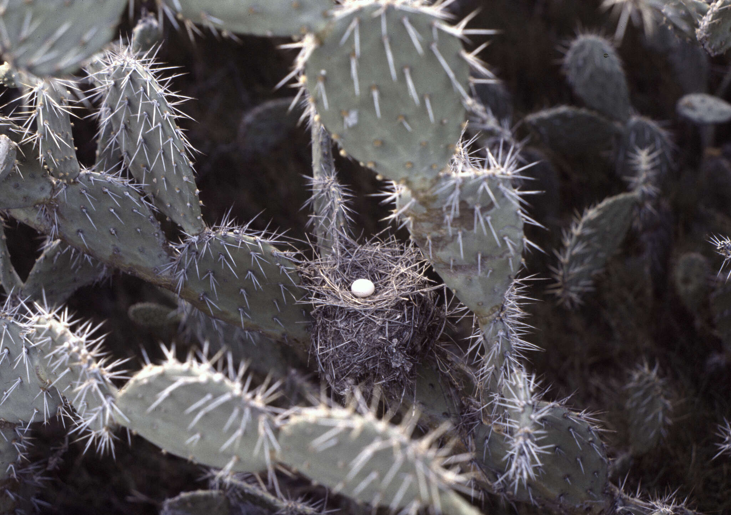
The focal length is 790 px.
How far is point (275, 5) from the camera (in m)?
0.568
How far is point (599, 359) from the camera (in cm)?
101.2
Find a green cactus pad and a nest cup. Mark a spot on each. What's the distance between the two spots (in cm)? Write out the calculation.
Green cactus pad: at (147, 134), depth ≈ 73.7 cm
Nest cup: at (373, 316), depth ≈ 75.0 cm
Offset across the image ≈ 27.1 cm
Depth offset = 75.0 − 73.7 = 1.3 cm
Distance = √(offset across the image² + depth offset²) = √(27.1² + 1.3²) = 27.1 cm
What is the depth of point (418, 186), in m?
0.633
